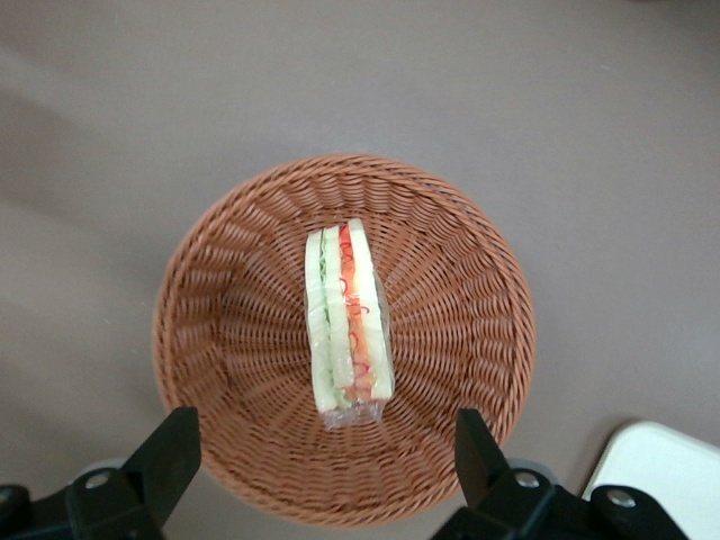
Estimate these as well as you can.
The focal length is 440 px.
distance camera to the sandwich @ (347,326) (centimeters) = 28.3
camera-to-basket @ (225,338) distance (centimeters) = 37.4
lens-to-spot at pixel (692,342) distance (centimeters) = 39.9
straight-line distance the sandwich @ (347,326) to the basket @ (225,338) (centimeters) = 14.3
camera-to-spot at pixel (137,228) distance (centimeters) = 37.4
